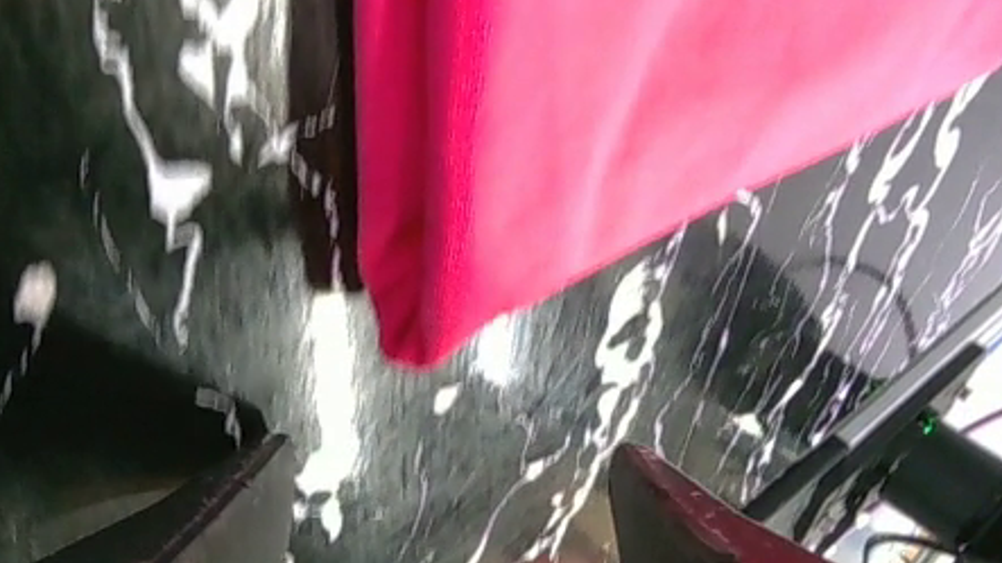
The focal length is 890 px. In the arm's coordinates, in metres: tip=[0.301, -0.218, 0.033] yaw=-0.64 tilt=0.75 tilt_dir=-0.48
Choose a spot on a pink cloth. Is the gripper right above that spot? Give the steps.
Pink cloth: pixel (641, 3)
Spot straight below the gripper: (369, 390)
Offset right in the picture ≈ 0.040 m
Offset up in the picture ≈ 0.066 m
Picture right, in the arm's axes = (cos(yaw), sin(yaw)) = (cos(-0.64), sin(-0.64)) = (0.802, -0.597)
Picture up, in the arm's axes = (-sin(yaw), cos(yaw)) = (0.597, 0.802)
Move = offset right * picture right + offset up * picture up = 0.040 * (0.802, -0.597) + 0.066 * (0.597, 0.802) = (0.071, 0.029) m
New position = tip + move = (0.301, -0.218) + (0.071, 0.029) = (0.372, -0.189) m
Length of the move = sqrt(0.071^2 + 0.029^2) = 0.077 m
Lined up (within 0.02 m)? 0.077 >= 0.02, so no
